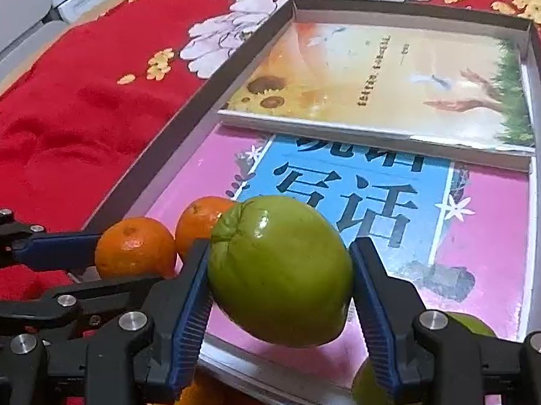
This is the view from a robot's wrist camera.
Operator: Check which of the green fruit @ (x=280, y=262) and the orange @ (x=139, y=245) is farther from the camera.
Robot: The orange
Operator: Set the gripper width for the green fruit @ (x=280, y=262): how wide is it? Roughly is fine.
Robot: ~4 cm
